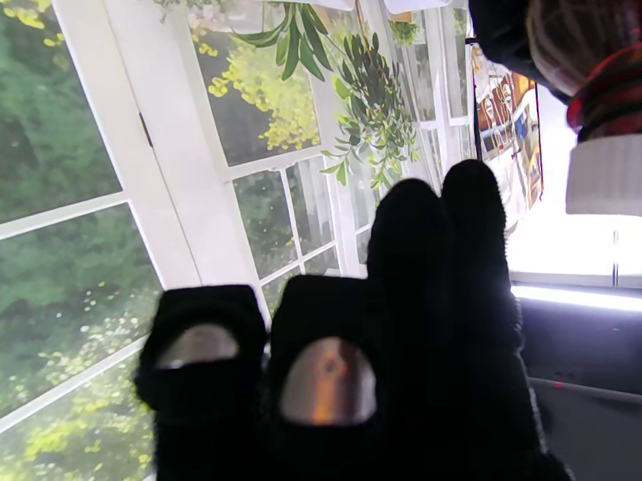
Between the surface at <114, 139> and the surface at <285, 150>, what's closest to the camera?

The surface at <114, 139> is closest.

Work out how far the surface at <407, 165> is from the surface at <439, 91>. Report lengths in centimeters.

~32.4 centimetres

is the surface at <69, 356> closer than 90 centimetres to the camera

yes

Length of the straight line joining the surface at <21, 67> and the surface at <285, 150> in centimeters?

Close to 31.8 centimetres.

